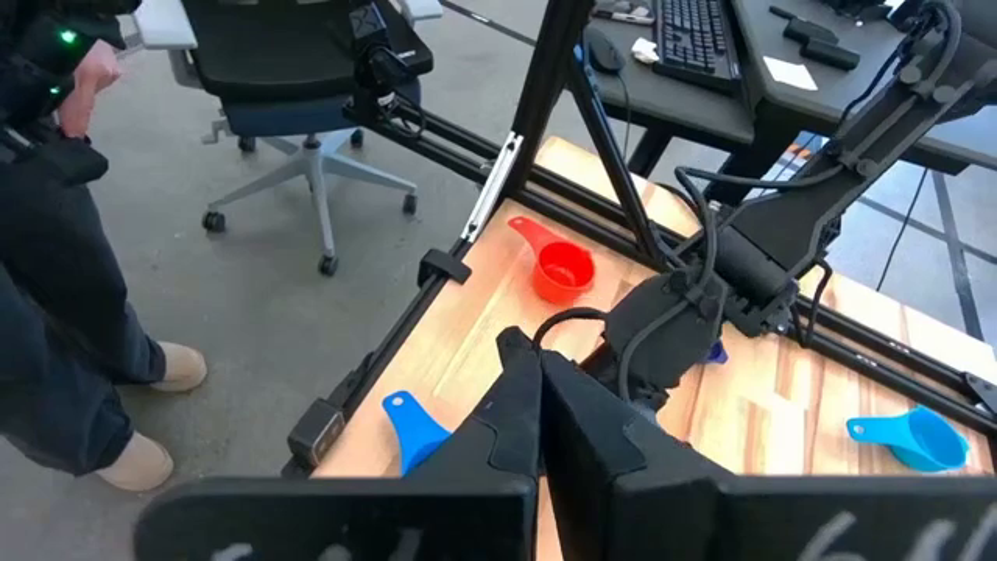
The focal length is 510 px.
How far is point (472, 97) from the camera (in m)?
2.33
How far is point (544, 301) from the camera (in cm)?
64.1
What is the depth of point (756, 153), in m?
0.90
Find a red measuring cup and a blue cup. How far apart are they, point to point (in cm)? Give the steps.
Red measuring cup: at (566, 267), depth ~ 65.4 cm
Blue cup: at (919, 435), depth ~ 60.7 cm
Gap across the image ~ 47.2 cm
Depth gap = 65.4 - 60.7 = 4.7 cm
Total distance = sqrt(gap across the image**2 + depth gap**2) = sqrt(47.2**2 + 4.7**2) = 47.4 cm
